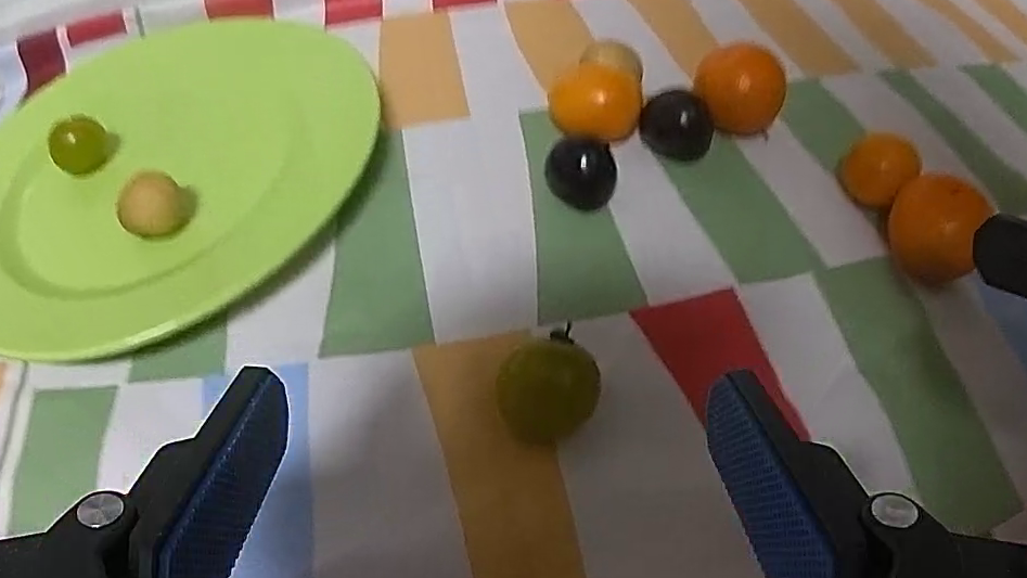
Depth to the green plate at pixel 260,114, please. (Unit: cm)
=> 28.4 cm
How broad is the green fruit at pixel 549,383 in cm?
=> 2.9 cm
